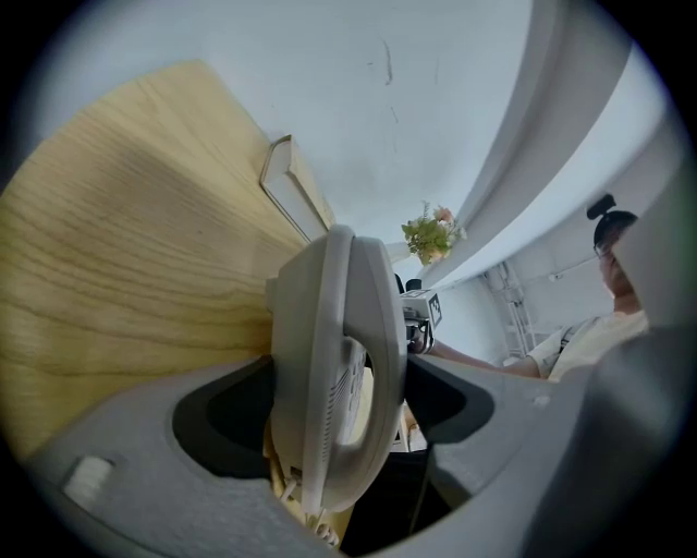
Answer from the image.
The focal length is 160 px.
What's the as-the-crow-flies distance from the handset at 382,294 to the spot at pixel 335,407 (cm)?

approximately 5.8 centimetres

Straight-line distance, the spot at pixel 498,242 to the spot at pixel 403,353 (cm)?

approximately 114.6 centimetres

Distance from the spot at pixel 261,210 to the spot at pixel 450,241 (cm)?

approximately 42.2 centimetres

